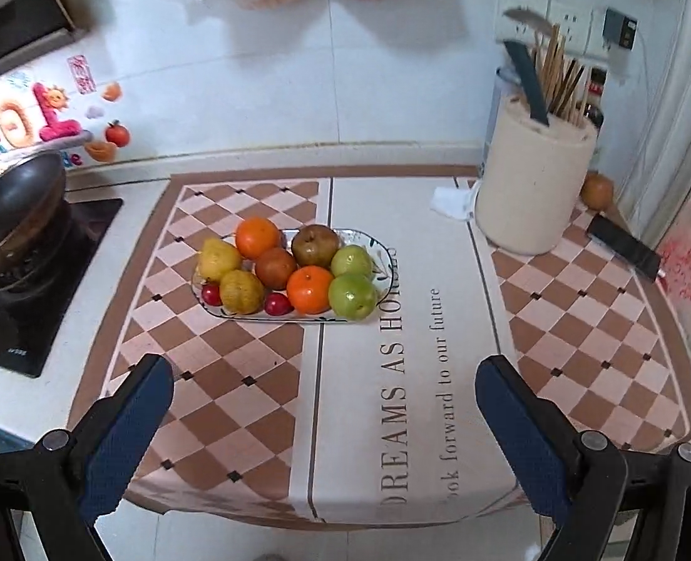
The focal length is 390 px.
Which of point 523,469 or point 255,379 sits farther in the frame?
point 255,379

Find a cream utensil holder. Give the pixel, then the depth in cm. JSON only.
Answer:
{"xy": [536, 182], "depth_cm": 45.8}

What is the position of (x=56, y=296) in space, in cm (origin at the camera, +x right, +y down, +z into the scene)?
(-49.6, 3.8, 52.9)

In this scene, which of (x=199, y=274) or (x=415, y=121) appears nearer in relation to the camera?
(x=199, y=274)

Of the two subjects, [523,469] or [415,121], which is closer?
[523,469]

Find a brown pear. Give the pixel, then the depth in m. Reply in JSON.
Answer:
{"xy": [315, 246], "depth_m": 0.500}

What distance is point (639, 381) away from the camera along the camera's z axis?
40.9 centimetres

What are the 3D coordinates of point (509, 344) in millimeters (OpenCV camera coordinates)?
(213, 86, 468)

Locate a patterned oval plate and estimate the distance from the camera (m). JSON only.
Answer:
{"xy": [383, 258], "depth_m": 0.534}

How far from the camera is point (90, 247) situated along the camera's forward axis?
1.963 ft

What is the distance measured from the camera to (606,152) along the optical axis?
0.646 meters

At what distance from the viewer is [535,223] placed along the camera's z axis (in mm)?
507

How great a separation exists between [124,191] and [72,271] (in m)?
0.225

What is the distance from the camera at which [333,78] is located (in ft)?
1.895

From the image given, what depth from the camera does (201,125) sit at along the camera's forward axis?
2.103 feet

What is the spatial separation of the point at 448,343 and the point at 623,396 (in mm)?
265

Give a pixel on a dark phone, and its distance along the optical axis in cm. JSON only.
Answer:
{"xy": [624, 247], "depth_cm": 54.5}

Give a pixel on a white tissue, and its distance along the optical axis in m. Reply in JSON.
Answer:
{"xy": [451, 204], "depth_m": 0.620}

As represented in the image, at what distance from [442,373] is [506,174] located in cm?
28.1

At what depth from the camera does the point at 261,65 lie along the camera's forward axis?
55.4 cm

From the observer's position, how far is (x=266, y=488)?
1.214 ft

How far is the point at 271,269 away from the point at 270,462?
24.0cm
